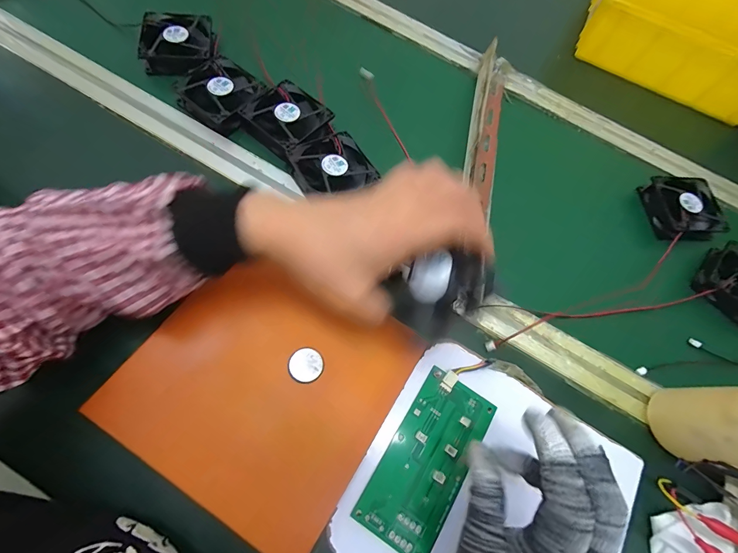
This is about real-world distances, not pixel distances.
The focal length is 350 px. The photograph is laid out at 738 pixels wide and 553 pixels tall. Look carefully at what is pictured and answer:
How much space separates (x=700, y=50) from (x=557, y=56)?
0.698 ft

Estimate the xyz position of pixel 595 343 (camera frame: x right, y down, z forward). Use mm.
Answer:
(254, 75, 389)

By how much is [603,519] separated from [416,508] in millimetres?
138

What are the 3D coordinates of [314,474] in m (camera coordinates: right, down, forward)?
(-0.043, 0.159, 0.278)

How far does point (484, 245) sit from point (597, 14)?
1.672 ft

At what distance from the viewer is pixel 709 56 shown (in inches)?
19.00

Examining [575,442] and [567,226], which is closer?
[575,442]

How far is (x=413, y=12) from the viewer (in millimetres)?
699

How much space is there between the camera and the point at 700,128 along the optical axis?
56.7 centimetres

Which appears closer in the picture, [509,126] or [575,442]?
[575,442]

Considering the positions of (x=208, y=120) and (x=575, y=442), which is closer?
(x=575, y=442)

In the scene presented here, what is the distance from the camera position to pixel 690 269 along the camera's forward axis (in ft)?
1.429

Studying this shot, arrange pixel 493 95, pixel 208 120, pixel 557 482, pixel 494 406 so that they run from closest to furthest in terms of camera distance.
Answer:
pixel 557 482 → pixel 494 406 → pixel 208 120 → pixel 493 95

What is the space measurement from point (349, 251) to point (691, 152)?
68.8 centimetres

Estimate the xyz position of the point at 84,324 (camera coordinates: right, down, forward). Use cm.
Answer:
(-21.7, 3.6, 26.5)

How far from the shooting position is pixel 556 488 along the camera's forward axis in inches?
7.23

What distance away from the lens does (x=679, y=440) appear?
0.305m

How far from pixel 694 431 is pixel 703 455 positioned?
1.8cm

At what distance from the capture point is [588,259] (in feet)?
1.615

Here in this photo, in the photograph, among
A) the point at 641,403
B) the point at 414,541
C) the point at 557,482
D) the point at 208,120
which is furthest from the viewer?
the point at 208,120

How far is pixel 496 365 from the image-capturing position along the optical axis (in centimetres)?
31.6

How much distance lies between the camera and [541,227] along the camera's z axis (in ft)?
1.724

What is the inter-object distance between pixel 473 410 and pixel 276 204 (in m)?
0.236
